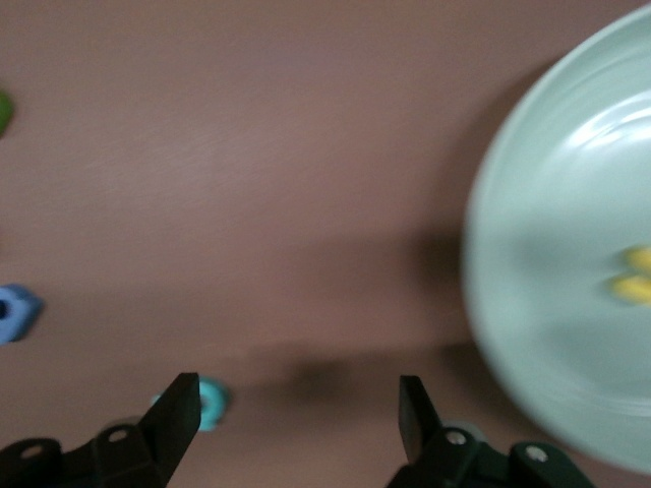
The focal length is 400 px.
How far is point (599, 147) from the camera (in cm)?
17.4
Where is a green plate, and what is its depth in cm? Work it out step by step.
Pixel: (561, 198)
Endpoints: (557, 63), (557, 435)
Span in pixels = 435 - 63 = 372 px
Real span ≈ 16.0 cm
Distance = focal length * real span / span in pixels = 400 * 16.0 / 372 = 17.2 cm
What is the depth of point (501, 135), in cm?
15.7
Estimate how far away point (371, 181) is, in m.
0.19
